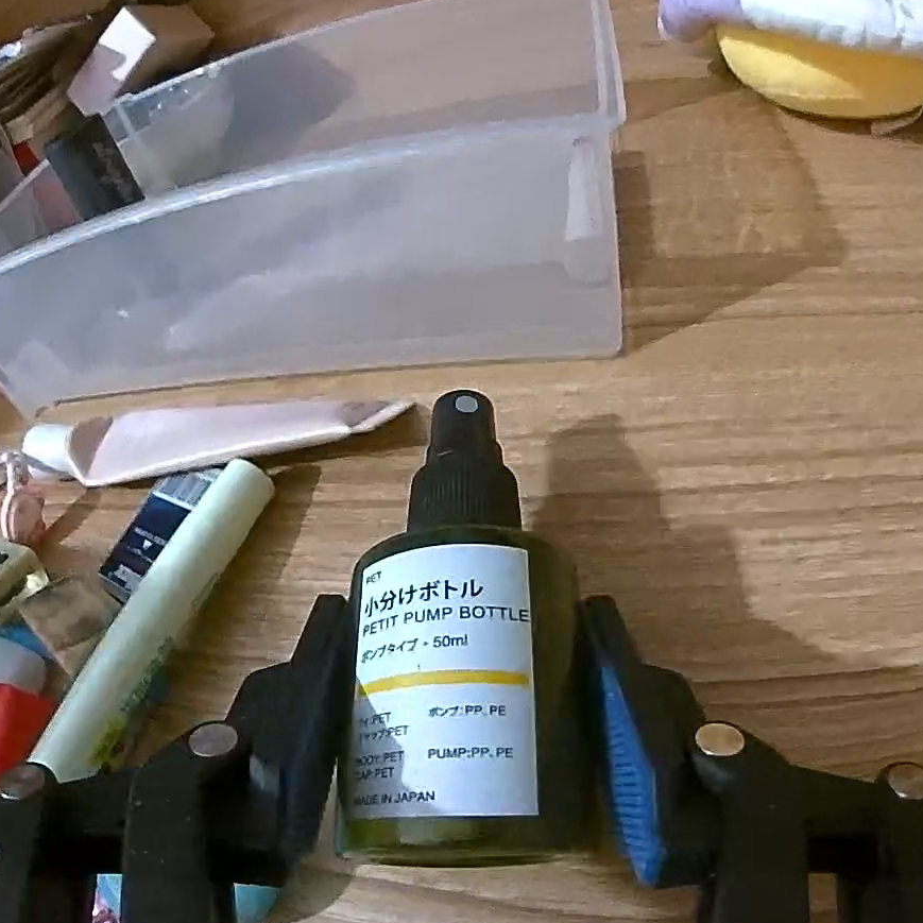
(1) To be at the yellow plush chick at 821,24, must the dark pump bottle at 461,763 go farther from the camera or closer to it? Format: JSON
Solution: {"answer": "farther"}
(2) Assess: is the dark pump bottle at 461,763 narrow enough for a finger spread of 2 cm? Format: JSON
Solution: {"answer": false}
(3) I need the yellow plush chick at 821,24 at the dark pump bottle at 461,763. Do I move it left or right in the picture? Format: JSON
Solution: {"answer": "left"}
